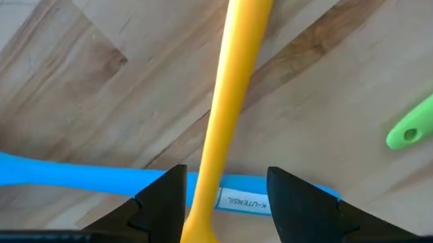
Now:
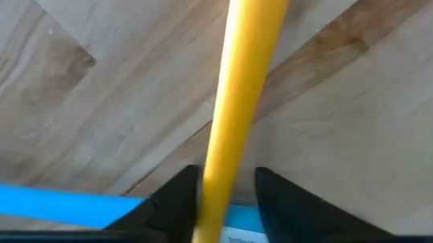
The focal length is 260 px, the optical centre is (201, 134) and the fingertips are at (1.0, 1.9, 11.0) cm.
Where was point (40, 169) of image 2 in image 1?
[74, 147]
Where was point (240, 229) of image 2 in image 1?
[237, 190]
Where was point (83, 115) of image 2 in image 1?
[114, 102]
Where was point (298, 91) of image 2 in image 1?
[278, 83]
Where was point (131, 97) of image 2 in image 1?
[153, 88]
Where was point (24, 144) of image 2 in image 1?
[63, 126]
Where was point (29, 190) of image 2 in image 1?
[61, 165]
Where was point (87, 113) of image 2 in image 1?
[117, 100]
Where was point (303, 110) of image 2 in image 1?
[281, 97]
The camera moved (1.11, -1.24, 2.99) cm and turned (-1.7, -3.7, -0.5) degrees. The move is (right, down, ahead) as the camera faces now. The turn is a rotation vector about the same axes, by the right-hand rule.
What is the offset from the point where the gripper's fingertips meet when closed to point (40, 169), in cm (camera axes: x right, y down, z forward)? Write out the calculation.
In image 1: (74, 147)
Lens distortion: small
Without the rotation = (74, 147) rotated by (1.7, 3.7, 0.5) degrees = (94, 138)
Disparity in x = 94 - 40 = 54 px
Pixels from centre = 94 - 201 = -107 px
Depth = (focal length * move right - pixels from centre * move ahead) / disparity = (260 * 1.11 - (-107) * 2.99) / 54 = (288.6 - (-319.93)) / 54 = 608.53 / 54 = 11.3 cm
Right of the camera = (x - centre x) * depth / focal length = (40 - 201) * 11.3 / 260 = -7.0 cm
Down from the camera = (y - centre y) * depth / focal length = (169 - 134) * 11.3 / 260 = 1.5 cm
From the fingertips = (right, down, depth) - fingertips = (-7.0, 1.5, 11.3) - (1.0, 1.9, 11.0) = (-8.0, -0.4, 0.3) cm
Would the fingertips close on that exact spot? no
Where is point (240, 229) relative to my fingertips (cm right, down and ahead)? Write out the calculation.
In image 1: (237, 190)
Lens distortion: small
Without the rotation = (237, 190) rotated by (1.7, 3.7, 0.5) degrees = (254, 183)
Disparity in y = 183 - 229 = -46 px
Pixels from centre = 183 - 134 = 49 px
Depth = (focal length * move down - pixels from centre * move ahead) / disparity = (260 * (-1.24) - 49 * 2.99) / (-46) = (-322.4 - 146.51) / (-46) = -468.91 / (-46) = 10.2 cm
Right of the camera = (x - centre x) * depth / focal length = (240 - 201) * 10.2 / 260 = 1.5 cm
Down from the camera = (y - centre y) * depth / focal length = (229 - 134) * 10.2 / 260 = 3.7 cm
From the fingertips = (right, down, depth) - fingertips = (1.5, 3.7, 10.2) - (1.0, 1.9, 11.0) = (0.5, 1.8, -0.8) cm
Would the fingertips close on that exact spot? maybe
